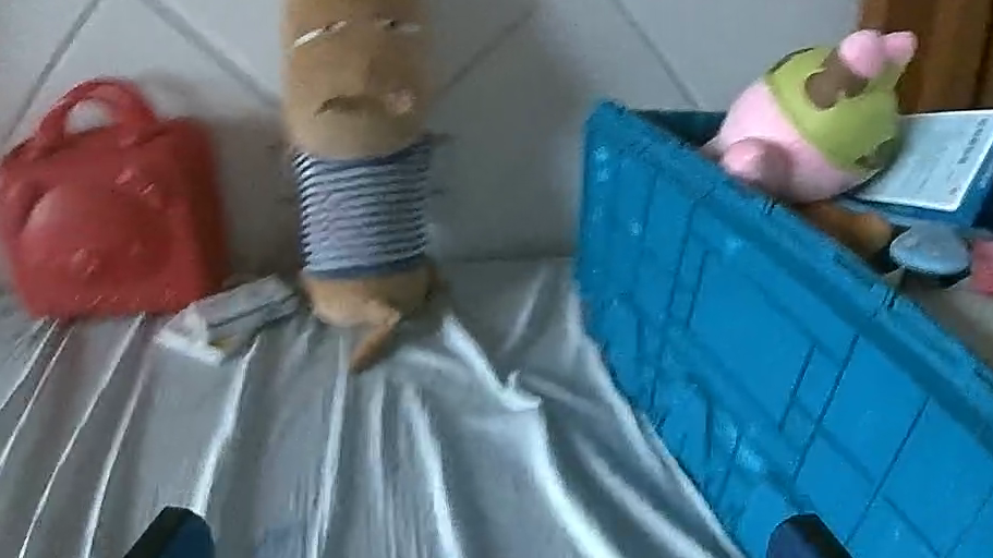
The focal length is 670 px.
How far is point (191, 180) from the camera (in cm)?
72.3
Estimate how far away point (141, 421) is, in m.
0.636
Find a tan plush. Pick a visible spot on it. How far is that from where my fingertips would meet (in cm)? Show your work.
Where the fingertips would meet: pixel (482, 494), depth: about 13.1 cm
Tan plush: pixel (355, 80), depth: about 64.8 cm
Forward = object depth - fingertip depth = 64.8 - 13.1 = 51.7 cm
Right of the fingertips: about -13.1 cm
Down from the fingertips: about -28.0 cm
Straight-line distance = sqrt(forward^2 + right^2 + down^2) = sqrt(51.7^2 + (-13.1)^2 + (-28.0)^2) = 60.2 cm
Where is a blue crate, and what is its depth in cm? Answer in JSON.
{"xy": [791, 379], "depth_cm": 39.0}
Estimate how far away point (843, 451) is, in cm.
35.0
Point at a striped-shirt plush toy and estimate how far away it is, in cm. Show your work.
Location: (362, 213)
Edge pixels: (299, 217), (425, 205)
Span in pixels = sqrt((425 - 299)^2 + (217 - 205)^2) = 127 px
Physical span: about 14.9 cm
Depth = focal length * physical span / span in pixels = 670 * 14.9 / 127 = 78.6 cm
